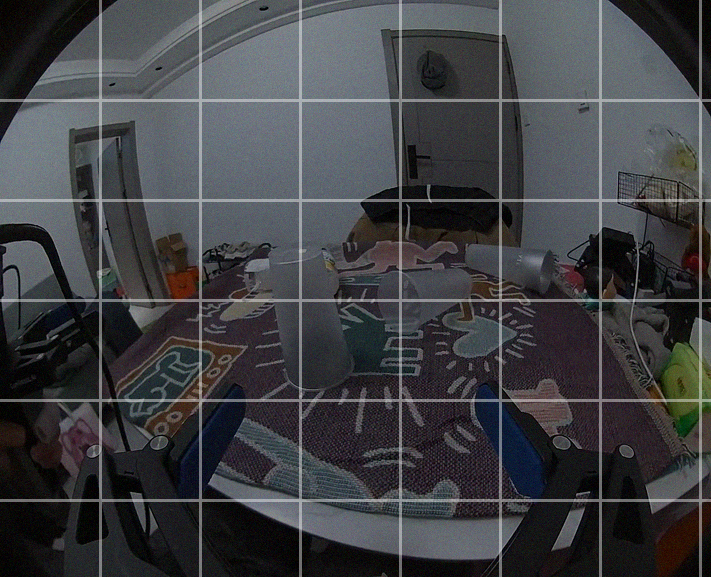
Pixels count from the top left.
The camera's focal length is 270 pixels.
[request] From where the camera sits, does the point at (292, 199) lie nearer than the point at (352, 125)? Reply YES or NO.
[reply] NO
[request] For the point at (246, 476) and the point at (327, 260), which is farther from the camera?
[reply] The point at (327, 260)
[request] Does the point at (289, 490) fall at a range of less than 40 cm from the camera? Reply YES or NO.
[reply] YES
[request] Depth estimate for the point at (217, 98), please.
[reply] ~157 cm
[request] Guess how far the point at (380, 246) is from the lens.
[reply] ~67 cm
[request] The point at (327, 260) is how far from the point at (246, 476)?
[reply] ~41 cm
